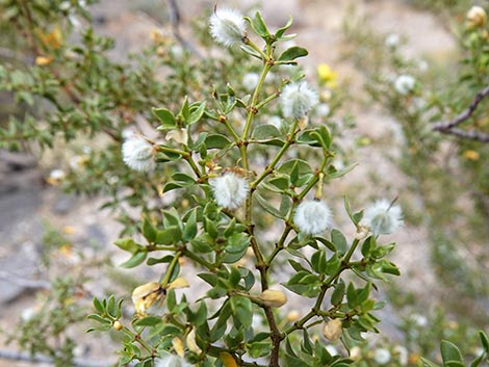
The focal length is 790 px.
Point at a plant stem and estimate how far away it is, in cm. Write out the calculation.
Location: (324, 291)
Endpoints: (286, 335), (359, 241)
Size in the image = sqrt((359 - 286)**2 + (335 - 241)**2) = 119 px
Real size ~ 3.2 cm
Depth = focal length * real size / size in the image = 790 * 3.2 / 119 = 21.2 cm
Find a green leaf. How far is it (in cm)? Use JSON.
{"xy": [292, 53], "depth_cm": 22.4}
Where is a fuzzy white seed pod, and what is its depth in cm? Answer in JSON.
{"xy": [312, 216], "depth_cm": 20.2}
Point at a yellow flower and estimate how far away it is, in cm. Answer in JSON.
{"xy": [147, 296], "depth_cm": 19.9}
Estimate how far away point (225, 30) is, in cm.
22.4
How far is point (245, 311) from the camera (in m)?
0.20
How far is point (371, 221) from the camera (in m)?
0.21
